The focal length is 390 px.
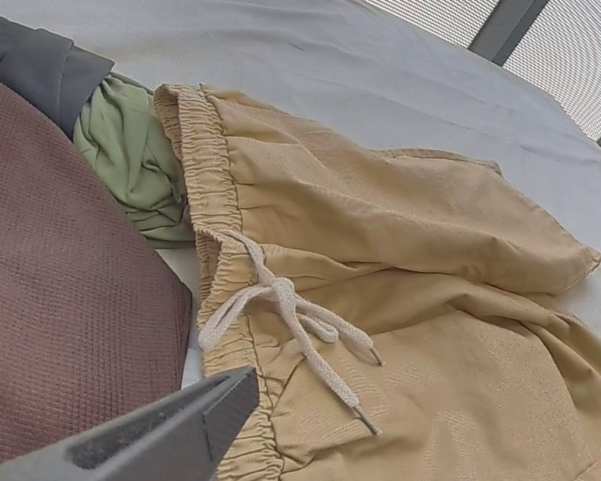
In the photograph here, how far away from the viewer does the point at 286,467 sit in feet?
0.609

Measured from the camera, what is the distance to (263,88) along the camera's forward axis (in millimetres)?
432

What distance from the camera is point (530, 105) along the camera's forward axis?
1.005m

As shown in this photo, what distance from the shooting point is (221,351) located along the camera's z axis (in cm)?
21.5

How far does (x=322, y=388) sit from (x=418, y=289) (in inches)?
4.31

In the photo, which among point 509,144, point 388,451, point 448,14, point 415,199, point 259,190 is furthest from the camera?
point 448,14

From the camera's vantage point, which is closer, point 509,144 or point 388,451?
point 388,451

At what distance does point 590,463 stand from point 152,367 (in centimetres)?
28.1

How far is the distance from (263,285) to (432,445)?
14.3 cm

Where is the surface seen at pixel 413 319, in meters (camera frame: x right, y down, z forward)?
(0.081, 0.060, 0.284)

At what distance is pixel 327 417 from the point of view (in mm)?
208

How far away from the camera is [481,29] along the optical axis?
4.247 ft

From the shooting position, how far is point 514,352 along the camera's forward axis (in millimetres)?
284

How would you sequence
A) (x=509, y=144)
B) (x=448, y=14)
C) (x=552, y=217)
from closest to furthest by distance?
(x=552, y=217) < (x=509, y=144) < (x=448, y=14)

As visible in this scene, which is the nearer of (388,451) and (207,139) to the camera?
(388,451)

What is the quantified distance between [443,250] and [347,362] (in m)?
0.114

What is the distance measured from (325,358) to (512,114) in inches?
33.65

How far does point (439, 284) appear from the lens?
28.8cm

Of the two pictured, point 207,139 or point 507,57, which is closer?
point 207,139

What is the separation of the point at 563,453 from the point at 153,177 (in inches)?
13.33

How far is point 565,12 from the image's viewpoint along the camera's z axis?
1.120 metres

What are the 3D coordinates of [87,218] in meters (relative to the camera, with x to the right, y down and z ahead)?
(-0.122, -0.009, 0.223)

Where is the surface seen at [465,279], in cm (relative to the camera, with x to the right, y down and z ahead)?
(13.3, 3.5, 30.5)
